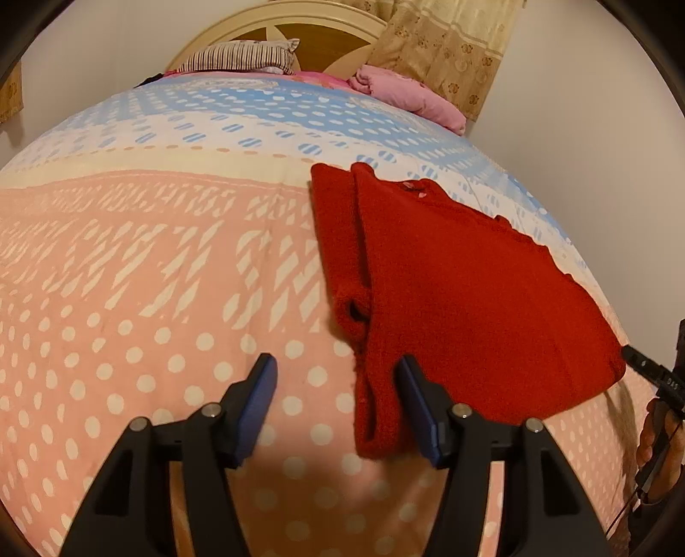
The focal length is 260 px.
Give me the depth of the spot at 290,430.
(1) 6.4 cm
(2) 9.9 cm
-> 2
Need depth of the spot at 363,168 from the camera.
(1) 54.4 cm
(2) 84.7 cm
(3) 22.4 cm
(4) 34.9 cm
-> 3
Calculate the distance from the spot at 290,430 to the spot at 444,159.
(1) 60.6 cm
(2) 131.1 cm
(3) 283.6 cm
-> 1
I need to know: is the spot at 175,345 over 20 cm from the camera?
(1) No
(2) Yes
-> 1
